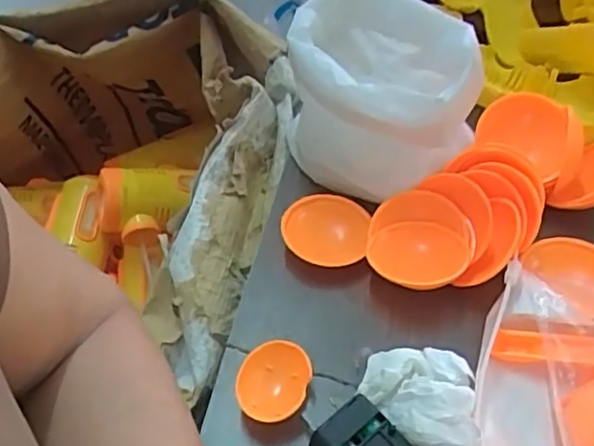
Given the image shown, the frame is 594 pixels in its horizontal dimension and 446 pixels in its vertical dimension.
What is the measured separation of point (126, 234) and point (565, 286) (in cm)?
37.4

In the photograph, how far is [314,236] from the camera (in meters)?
0.369

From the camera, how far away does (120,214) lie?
21.81 inches

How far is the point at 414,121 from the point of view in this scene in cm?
33.7

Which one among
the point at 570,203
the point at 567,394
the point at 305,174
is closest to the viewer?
the point at 567,394

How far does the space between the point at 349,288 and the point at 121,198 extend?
0.886 ft

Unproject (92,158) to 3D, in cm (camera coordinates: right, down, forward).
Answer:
(-24.4, -7.6, 74.1)

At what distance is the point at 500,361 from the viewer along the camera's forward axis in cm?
32.5

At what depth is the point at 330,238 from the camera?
0.368m

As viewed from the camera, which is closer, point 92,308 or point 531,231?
point 92,308

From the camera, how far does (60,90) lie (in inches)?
24.95

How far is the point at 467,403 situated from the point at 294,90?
0.945 feet

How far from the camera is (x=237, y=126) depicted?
0.444 meters

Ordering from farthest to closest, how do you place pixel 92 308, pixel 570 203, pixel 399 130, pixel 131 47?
1. pixel 131 47
2. pixel 570 203
3. pixel 399 130
4. pixel 92 308

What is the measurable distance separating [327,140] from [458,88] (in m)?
0.088

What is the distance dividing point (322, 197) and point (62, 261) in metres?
0.172

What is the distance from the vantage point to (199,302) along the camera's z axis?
14.45 inches

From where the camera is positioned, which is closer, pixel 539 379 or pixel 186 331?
pixel 539 379

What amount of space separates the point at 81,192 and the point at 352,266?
36.5 centimetres

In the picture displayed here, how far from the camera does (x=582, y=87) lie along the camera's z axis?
47.5 cm

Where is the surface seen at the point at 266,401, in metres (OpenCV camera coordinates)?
(-0.015, 0.088, 0.311)

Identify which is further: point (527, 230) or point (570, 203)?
point (570, 203)

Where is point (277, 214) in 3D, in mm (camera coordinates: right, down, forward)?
(-13, -6, 408)
